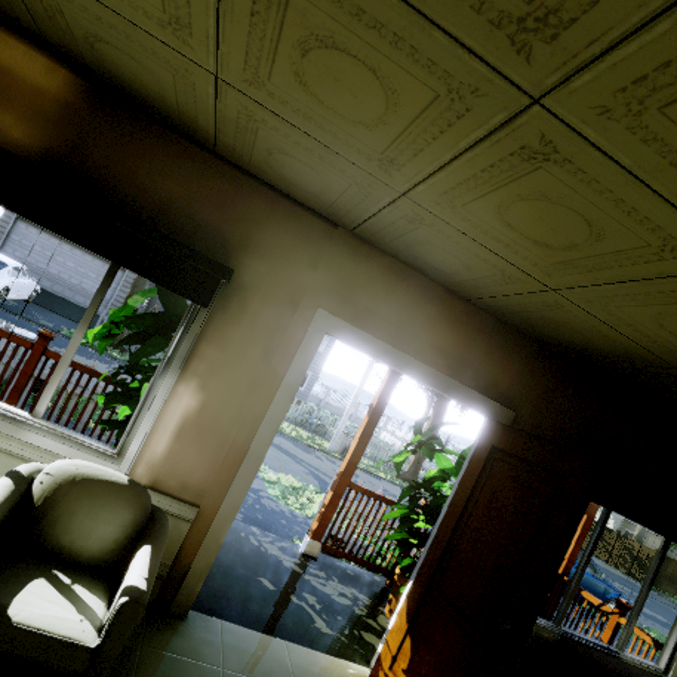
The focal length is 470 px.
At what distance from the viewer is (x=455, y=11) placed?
128 centimetres

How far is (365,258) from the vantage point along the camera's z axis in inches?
131

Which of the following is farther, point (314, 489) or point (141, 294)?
point (314, 489)

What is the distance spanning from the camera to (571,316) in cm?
288

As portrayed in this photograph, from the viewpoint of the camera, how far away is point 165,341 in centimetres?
352

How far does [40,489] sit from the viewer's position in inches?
88.6

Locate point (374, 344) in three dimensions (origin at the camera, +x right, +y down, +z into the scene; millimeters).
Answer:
(248, 49, 3334)

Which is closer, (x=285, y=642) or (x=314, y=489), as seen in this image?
(x=285, y=642)

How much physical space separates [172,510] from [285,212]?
6.79 feet

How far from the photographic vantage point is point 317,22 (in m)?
1.56

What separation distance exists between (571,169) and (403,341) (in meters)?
1.88

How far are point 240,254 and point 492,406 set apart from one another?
7.06 feet

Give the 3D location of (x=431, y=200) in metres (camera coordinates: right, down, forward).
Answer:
(0.45, -0.66, 2.32)

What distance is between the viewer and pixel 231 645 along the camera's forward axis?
9.77 feet

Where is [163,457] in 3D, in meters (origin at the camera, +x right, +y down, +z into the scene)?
(-1.12, 0.76, 2.99)

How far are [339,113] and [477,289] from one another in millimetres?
1638

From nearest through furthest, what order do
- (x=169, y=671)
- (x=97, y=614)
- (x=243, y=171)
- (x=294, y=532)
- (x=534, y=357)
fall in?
(x=97, y=614), (x=169, y=671), (x=243, y=171), (x=534, y=357), (x=294, y=532)

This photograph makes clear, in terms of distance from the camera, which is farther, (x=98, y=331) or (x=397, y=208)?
(x=98, y=331)

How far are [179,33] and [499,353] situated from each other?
282 cm

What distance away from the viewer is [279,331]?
3169 mm

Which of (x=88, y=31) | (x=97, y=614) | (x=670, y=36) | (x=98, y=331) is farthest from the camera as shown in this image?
(x=98, y=331)

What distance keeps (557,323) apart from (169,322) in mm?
2804

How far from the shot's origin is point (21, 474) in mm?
2257
